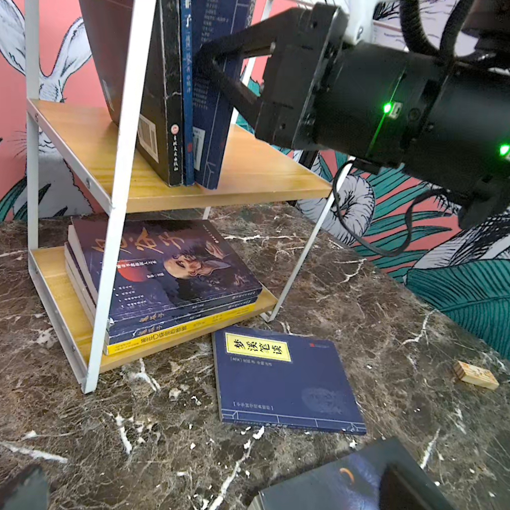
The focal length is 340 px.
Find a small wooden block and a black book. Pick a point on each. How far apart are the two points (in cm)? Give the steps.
Small wooden block: pixel (470, 374), depth ≈ 54.9 cm
Black book: pixel (165, 149), depth ≈ 25.8 cm
Difference across the image ≈ 51.1 cm
Depth difference = 54.9 - 25.8 = 29.1 cm
Straight-line distance = √(difference across the image² + depth difference²) = √(51.1² + 29.1²) = 58.8 cm
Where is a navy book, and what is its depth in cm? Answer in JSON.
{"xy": [282, 380], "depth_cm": 43.4}
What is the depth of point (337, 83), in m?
0.19
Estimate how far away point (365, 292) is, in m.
0.69
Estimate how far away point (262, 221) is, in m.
0.81
